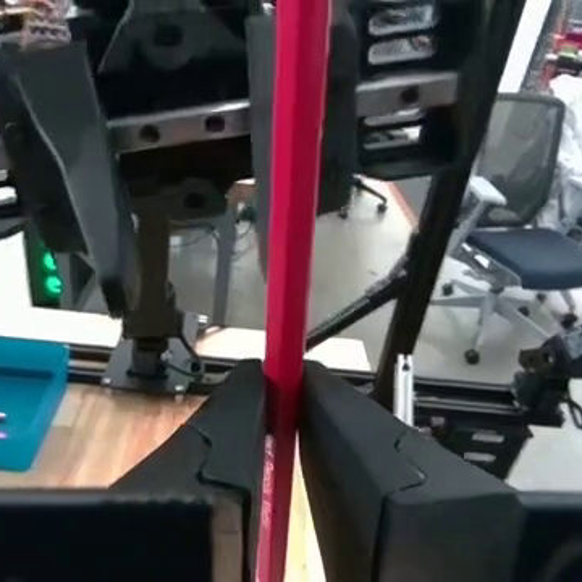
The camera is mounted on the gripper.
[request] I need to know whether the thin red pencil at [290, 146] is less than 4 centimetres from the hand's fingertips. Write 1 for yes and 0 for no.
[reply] 0
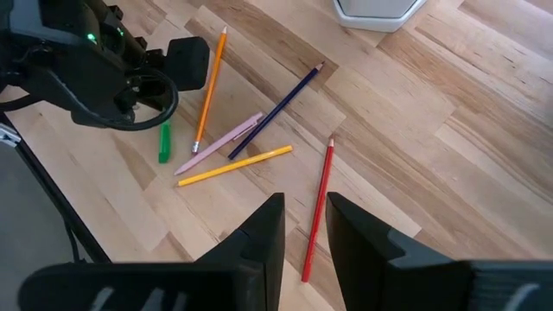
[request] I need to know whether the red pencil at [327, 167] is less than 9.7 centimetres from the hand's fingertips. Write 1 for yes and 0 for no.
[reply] 0
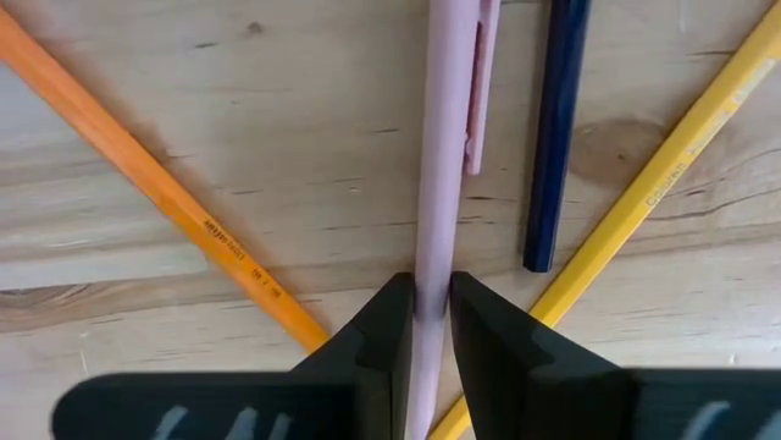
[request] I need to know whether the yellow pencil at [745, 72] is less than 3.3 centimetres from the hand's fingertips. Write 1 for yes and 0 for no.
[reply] 0
